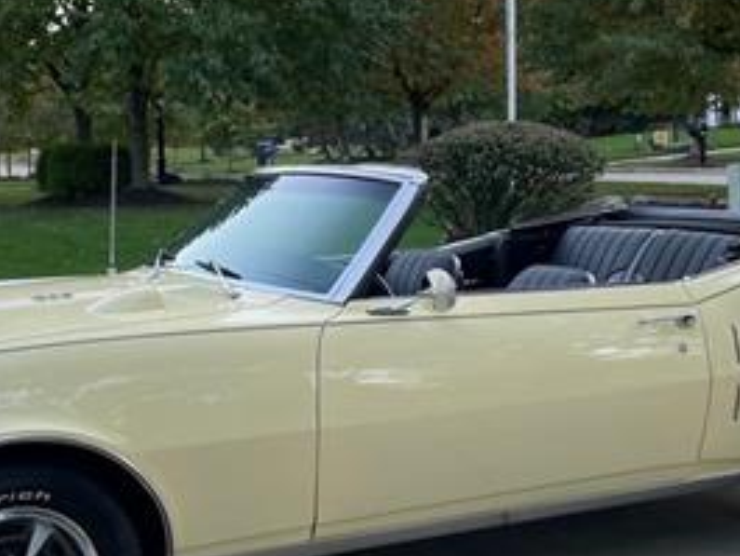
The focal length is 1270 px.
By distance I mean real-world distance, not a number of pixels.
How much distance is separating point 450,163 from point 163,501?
9.50 m

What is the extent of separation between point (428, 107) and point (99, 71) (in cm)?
984

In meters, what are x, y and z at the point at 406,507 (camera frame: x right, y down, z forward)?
(0.11, 0.71, 4.00)

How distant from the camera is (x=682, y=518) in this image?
17.7ft

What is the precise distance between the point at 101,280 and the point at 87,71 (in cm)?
2166

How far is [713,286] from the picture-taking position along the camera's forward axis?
15.1 ft

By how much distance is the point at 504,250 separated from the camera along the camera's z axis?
560 centimetres

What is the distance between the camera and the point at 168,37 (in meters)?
24.7

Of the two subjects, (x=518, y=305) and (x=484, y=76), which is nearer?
(x=518, y=305)

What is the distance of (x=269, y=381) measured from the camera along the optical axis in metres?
3.71

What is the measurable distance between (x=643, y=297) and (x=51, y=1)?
21964mm

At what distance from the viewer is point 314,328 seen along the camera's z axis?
3.83m

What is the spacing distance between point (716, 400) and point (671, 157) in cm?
4382

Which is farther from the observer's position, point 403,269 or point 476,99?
point 476,99

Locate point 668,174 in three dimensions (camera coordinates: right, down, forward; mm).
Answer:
(8148, -2845, 35302)

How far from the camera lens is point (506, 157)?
498 inches

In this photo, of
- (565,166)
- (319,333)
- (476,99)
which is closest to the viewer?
(319,333)

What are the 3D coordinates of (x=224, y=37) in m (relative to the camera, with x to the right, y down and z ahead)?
(-2.73, -4.51, 23.67)

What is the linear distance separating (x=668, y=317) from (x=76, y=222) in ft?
59.4

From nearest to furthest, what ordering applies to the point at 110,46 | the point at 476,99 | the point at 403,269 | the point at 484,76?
the point at 403,269, the point at 110,46, the point at 484,76, the point at 476,99

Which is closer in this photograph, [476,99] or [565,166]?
[565,166]

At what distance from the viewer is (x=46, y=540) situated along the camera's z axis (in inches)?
139

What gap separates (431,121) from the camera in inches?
1683
